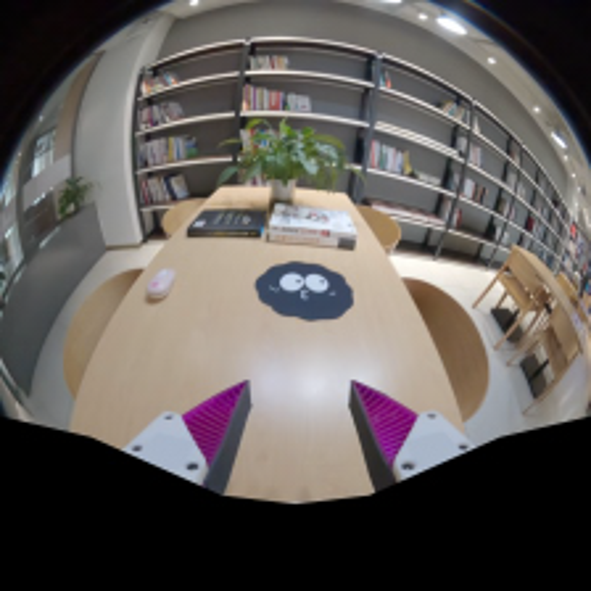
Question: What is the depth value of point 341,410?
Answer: 31.3 cm

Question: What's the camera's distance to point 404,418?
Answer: 9.6 cm

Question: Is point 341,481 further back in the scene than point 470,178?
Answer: no

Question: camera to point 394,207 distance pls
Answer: 209.3 cm

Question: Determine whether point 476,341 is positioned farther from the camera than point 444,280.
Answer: no

